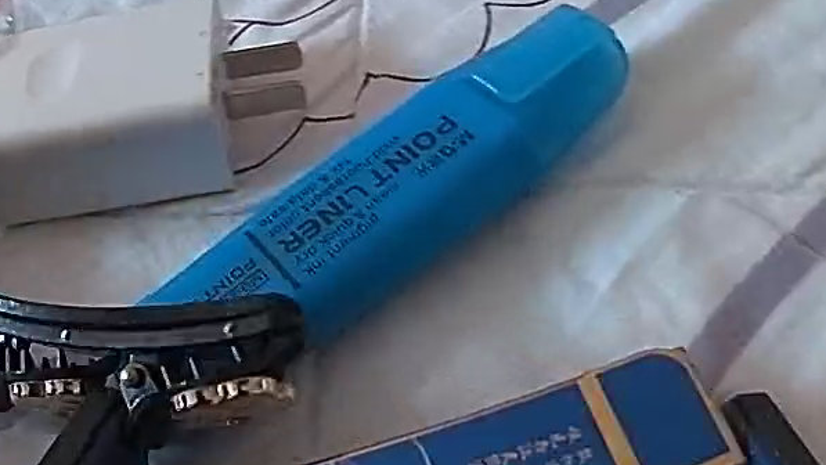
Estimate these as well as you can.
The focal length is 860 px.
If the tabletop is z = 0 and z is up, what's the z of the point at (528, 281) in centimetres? 0.0
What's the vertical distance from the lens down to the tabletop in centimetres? 10.8
